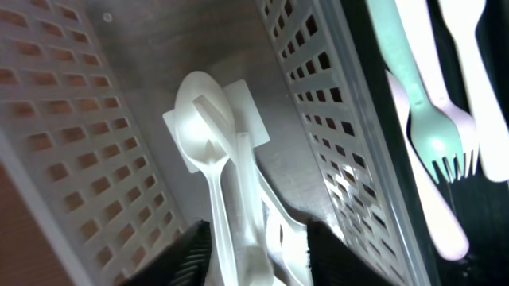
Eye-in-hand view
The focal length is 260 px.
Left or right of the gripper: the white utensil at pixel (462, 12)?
right
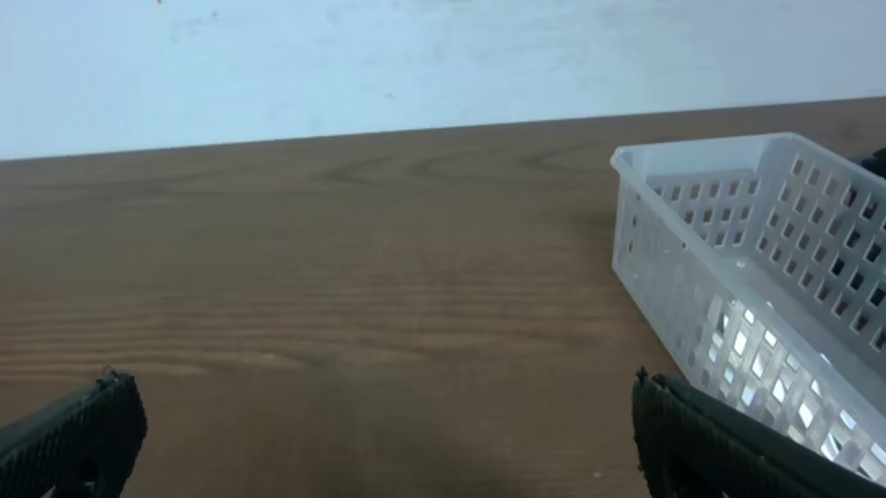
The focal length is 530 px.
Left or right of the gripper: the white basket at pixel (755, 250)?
right
